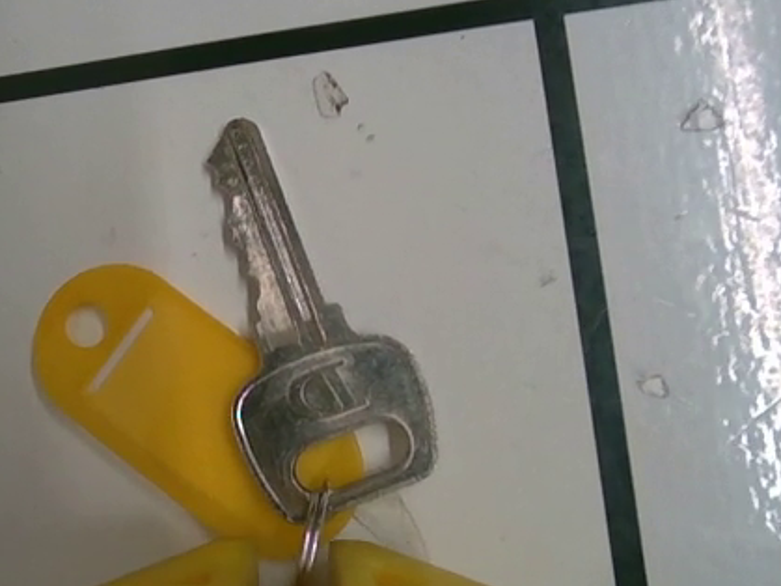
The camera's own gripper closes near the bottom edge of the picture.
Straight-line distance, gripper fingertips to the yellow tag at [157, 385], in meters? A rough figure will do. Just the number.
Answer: 0.03
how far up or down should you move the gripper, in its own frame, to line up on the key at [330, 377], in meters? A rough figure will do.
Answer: 0.02 up
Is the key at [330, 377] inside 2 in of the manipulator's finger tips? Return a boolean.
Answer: True
